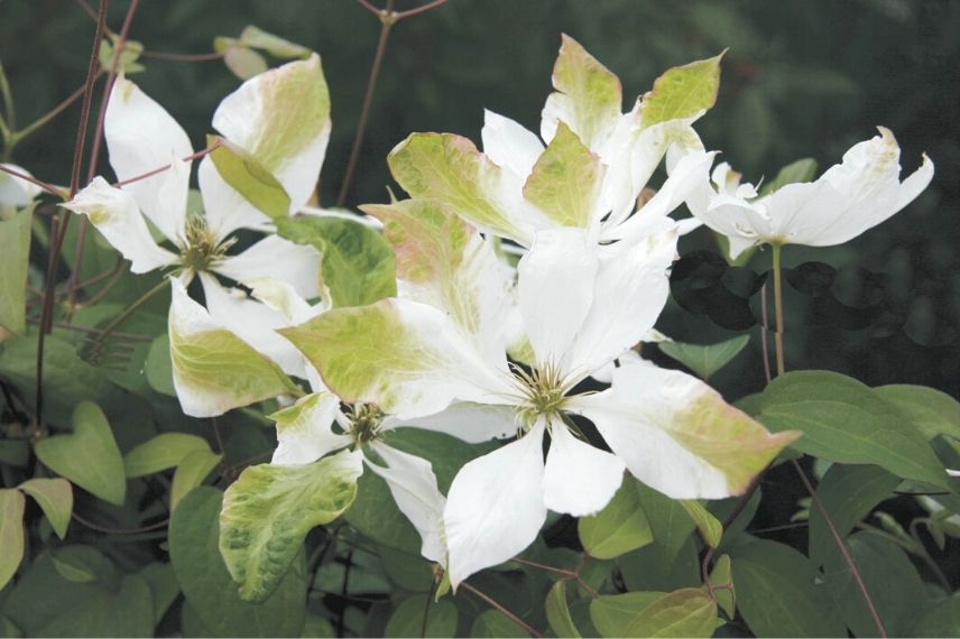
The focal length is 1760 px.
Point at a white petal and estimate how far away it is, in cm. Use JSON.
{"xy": [679, 433], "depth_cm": 30.5}
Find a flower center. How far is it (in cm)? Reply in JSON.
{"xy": [538, 395], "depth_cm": 34.1}
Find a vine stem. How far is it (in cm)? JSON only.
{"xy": [842, 549], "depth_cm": 35.6}
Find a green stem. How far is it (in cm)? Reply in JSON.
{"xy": [778, 308], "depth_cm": 36.8}
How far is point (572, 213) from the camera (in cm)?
33.8
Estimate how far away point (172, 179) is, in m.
0.40
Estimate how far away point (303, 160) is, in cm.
40.4
